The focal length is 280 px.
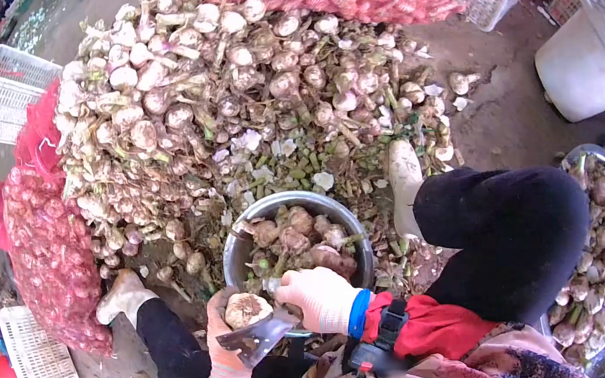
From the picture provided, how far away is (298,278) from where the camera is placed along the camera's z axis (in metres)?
0.376

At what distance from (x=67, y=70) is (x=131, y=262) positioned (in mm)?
668

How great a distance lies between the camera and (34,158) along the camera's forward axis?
487mm

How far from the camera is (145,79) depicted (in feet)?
1.439

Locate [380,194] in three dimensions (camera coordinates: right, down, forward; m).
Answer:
(0.197, 0.012, 0.680)

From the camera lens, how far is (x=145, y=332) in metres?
0.563

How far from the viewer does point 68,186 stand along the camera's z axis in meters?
0.546

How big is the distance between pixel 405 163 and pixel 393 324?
41.1 cm

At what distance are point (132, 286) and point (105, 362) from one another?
1.709 ft

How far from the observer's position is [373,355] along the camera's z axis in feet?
0.935

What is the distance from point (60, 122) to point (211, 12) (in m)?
0.406

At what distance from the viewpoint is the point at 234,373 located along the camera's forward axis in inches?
11.04

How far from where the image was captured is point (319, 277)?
1.244ft

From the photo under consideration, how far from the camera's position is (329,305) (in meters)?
0.325

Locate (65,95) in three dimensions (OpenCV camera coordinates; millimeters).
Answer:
(-397, -175, 326)

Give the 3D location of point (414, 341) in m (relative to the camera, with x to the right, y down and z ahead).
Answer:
(0.133, 0.171, 0.265)
